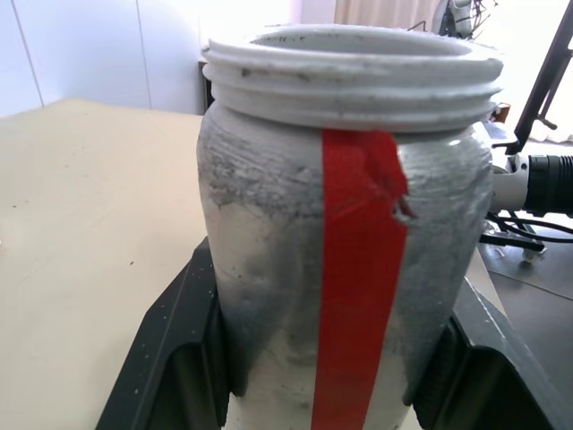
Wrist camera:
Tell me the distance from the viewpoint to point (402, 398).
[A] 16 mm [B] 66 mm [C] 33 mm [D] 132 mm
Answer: B
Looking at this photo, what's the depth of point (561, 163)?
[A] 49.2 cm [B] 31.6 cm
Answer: B
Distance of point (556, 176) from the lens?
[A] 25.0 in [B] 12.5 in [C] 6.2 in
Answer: B
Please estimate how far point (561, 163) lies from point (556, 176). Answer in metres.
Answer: 0.013 m
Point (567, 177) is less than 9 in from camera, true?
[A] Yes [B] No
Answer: B
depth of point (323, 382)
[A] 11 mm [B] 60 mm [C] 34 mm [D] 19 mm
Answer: B
